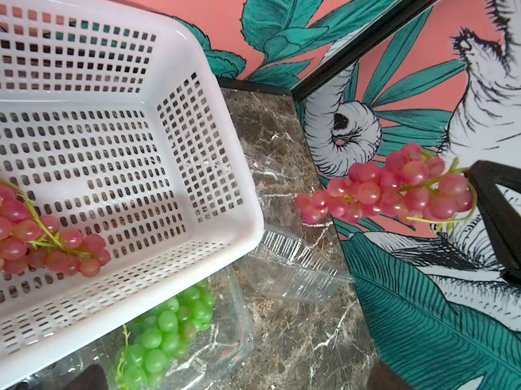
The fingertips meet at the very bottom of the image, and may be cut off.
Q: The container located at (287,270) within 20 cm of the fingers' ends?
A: No.
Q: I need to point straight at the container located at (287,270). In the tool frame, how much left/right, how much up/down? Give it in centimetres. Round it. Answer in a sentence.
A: The in-plane displacement from the gripper axis to the container located at (287,270) amounts to 10 cm right and 20 cm down.
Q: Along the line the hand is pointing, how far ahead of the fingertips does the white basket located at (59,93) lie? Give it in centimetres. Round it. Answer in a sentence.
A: The approach depth from the fingertips to the white basket is about 27 cm.
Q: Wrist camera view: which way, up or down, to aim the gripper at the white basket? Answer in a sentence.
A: Per the wrist feed, pointing the jaws at the white basket needs a move up.
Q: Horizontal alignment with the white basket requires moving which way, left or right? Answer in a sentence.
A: The side of the gripper that the white basket is on is the left.
